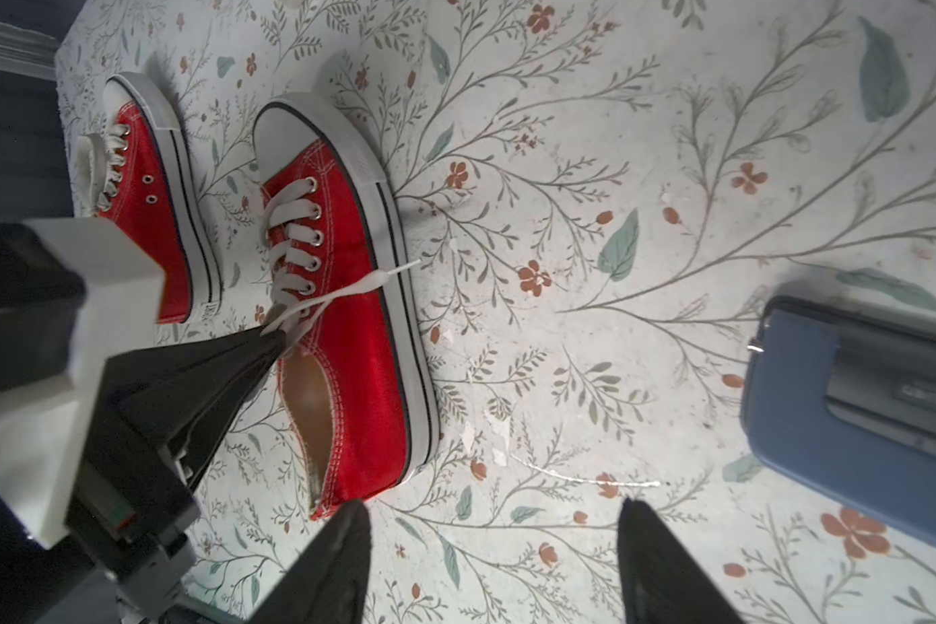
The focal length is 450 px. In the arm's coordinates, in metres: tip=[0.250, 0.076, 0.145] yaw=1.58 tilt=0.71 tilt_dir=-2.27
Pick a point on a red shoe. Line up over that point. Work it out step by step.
Red shoe: at (354, 373)
Where the gripper would land: (664, 379)
Error right in the picture ≈ -0.161 m
Error up in the picture ≈ -0.011 m
Picture right, in the arm's axes = (cos(yaw), sin(yaw)) = (cos(1.58), sin(1.58)) = (-0.009, 1.000)
Picture up, in the arm's axes = (-sin(yaw), cos(yaw)) = (-1.000, -0.009)
Move = error right × picture right + error up × picture up = -0.161 × (-0.009, 1.000) + (-0.011) × (-1.000, -0.009) = (0.012, -0.161) m
Target = tip + move = (0.250, 0.076) + (0.012, -0.161) = (0.262, -0.085) m
Distance to move = √(0.012² + (-0.161)²) = 0.161 m
Lined up to begin with (within 0.02 m)? 0.161 ≥ 0.02, so no
